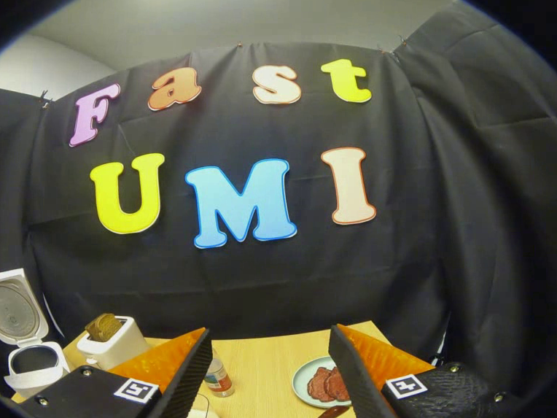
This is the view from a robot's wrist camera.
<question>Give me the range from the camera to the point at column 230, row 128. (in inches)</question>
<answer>around 31.3 in</answer>
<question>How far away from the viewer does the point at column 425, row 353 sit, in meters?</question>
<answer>around 0.702 m</answer>
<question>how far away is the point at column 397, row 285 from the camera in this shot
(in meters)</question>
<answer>around 0.763 m</answer>
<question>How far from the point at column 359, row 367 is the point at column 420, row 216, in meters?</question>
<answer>around 0.878 m</answer>
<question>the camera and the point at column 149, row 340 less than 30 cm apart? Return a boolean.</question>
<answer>false</answer>
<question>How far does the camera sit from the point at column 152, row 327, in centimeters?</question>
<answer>around 70.7 cm</answer>
